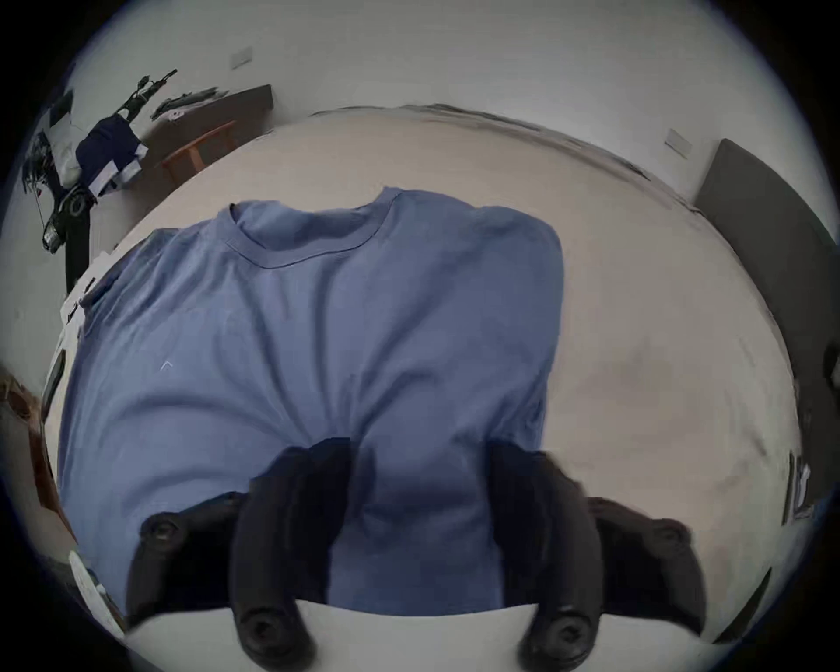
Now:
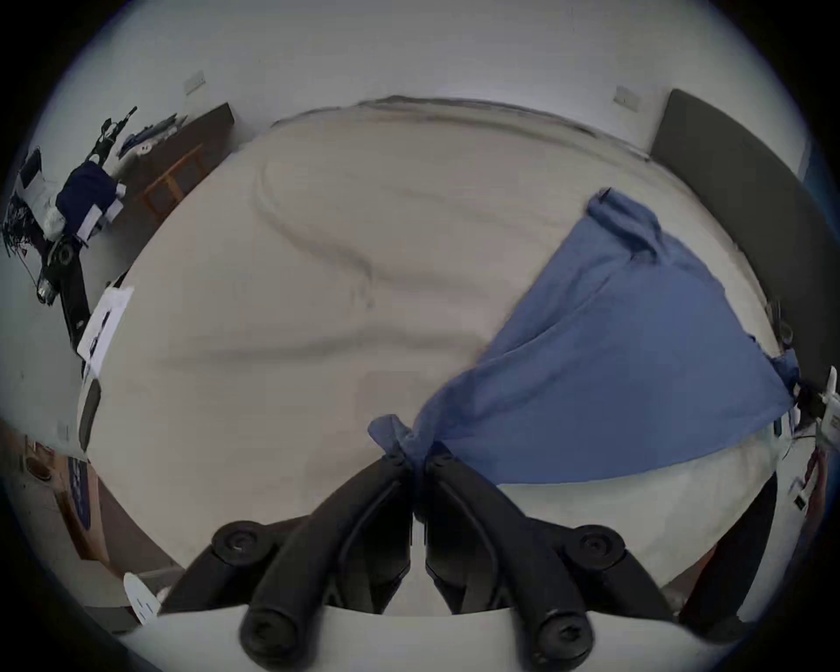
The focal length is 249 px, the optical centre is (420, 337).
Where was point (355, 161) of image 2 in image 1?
[386, 153]
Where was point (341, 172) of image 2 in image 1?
[367, 163]
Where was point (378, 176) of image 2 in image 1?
[411, 173]
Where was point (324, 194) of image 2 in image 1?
[338, 183]
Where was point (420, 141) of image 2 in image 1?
[467, 146]
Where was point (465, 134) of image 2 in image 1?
[518, 149]
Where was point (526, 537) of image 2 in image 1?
on the gripper
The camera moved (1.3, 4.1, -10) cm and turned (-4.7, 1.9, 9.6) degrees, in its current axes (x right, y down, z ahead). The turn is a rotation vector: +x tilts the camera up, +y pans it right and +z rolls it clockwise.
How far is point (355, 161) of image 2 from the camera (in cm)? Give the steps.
In image 1: (386, 153)
Lens distortion: too large to triangulate
Depth by eye ~ 39.9 cm
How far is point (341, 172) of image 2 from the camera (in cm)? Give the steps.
In image 1: (367, 163)
Lens distortion: too large to triangulate
Depth by eye ~ 37.5 cm
